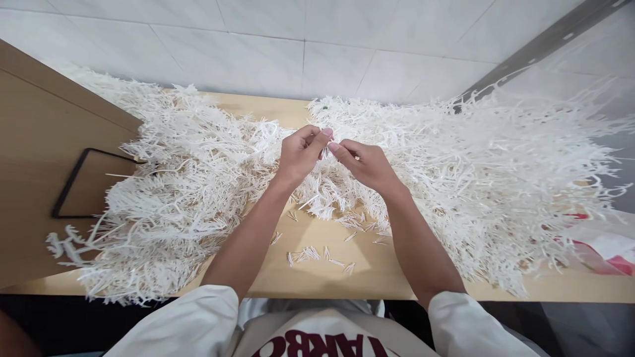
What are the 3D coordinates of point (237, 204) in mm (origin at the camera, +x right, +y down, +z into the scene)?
(-150, 70, 324)

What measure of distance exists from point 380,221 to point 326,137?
0.262m

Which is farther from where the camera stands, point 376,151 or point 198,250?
point 198,250

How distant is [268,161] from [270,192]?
0.121 m

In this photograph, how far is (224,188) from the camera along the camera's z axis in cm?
32.8

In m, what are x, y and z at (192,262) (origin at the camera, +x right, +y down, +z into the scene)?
(-0.216, 0.201, 0.287)

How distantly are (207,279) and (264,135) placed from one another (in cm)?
32.3

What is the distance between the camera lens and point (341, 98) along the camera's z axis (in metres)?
0.446

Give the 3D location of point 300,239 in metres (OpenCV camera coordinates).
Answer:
(-0.020, 0.162, 0.318)

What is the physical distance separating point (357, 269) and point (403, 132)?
15.13 inches

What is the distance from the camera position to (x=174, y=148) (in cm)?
32.2

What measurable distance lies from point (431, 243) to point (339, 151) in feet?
0.748

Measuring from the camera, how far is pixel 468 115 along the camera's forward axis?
0.965ft

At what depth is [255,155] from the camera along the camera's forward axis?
320mm

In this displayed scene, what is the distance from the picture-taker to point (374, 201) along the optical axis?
34.0 cm

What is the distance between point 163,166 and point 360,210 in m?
0.457

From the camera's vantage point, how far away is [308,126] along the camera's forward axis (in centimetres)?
22.5

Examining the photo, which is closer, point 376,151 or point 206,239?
point 376,151

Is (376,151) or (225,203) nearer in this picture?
(376,151)

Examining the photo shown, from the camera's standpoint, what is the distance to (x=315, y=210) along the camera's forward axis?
1.024 feet

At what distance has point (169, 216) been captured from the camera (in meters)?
0.270
